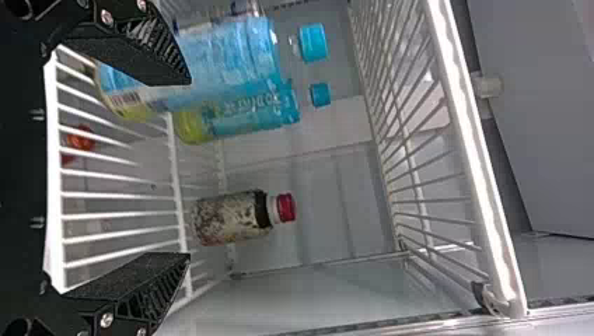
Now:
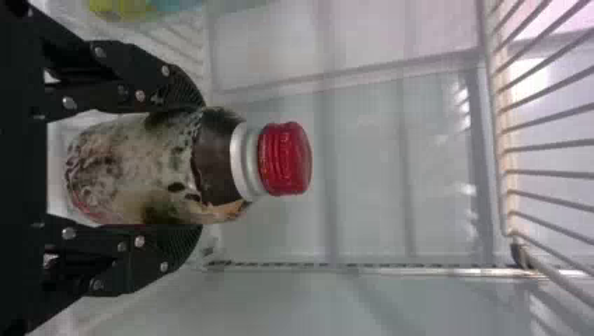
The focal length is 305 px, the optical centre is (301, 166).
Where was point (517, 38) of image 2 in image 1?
[387, 136]
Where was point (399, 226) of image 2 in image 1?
[343, 239]
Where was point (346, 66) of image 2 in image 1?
[304, 151]
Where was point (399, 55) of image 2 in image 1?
[333, 144]
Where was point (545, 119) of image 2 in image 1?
[395, 178]
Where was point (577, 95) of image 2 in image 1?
[420, 161]
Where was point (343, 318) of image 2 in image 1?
[317, 279]
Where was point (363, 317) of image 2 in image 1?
[326, 277]
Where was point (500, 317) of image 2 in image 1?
[386, 268]
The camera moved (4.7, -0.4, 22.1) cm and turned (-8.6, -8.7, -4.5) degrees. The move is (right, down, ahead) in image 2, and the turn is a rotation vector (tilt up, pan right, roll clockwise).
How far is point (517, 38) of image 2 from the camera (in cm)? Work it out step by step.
Same point in image 1: (387, 136)
Lens distortion: small
With the camera's turn undone = (387, 136) rotated by (8.6, 8.7, 4.5) degrees = (447, 95)
Disparity in x = 447 - 517 = -70 px
Pixels from centre = 447 - 301 = 146 px
Depth = (focal length * move right - pixels from centre * move ahead) / disparity = (305 * 4.7 - 146 * 22.1) / (-70) = (1433.5 - 3226.6) / (-70) = -1793.1 / (-70) = 25.6 cm
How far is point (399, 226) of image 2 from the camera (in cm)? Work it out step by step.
Same point in image 1: (343, 239)
Lens distortion: small
With the camera's turn undone = (343, 239) rotated by (8.6, 8.7, 4.5) degrees = (386, 198)
Disparity in y = 198 - 226 = -28 px
Pixels from centre = 198 - 166 = 32 px
Depth = (focal length * move down - pixels from centre * move ahead) / disparity = (305 * (-0.4) - 32 * 22.1) / (-28) = (-122 - 707.2) / (-28) = -829.2 / (-28) = 29.6 cm
